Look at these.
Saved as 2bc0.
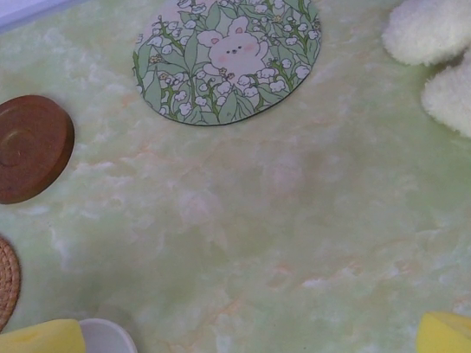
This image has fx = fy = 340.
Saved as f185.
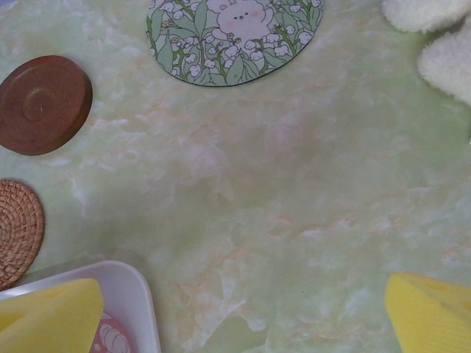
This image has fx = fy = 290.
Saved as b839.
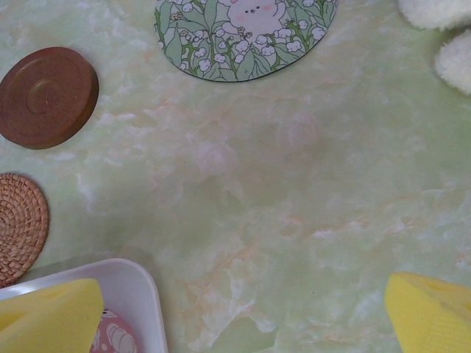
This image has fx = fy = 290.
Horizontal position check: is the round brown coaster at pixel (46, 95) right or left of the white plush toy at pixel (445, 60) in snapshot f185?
Left.

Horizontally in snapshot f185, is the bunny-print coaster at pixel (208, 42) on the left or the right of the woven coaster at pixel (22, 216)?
Right.

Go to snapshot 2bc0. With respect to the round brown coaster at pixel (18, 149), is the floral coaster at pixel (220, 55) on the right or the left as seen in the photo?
Right.

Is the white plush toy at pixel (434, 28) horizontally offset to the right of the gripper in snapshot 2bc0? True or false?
True.

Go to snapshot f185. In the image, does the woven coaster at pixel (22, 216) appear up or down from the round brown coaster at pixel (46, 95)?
Down.

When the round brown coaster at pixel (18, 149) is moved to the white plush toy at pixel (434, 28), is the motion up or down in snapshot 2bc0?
Up.

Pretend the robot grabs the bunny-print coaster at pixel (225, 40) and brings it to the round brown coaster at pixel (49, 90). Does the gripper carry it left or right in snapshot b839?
Left.

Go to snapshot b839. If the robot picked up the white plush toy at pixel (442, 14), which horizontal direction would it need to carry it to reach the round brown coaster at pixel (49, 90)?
Left.

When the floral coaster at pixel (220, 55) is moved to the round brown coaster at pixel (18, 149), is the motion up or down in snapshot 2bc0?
Down.

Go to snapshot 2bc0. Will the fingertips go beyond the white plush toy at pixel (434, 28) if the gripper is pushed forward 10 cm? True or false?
False.

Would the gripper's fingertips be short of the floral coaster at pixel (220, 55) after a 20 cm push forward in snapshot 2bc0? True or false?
True.

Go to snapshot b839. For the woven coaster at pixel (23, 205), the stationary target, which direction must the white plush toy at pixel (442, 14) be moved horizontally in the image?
Left.

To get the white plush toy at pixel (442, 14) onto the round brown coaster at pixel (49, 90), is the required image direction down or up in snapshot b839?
Down.

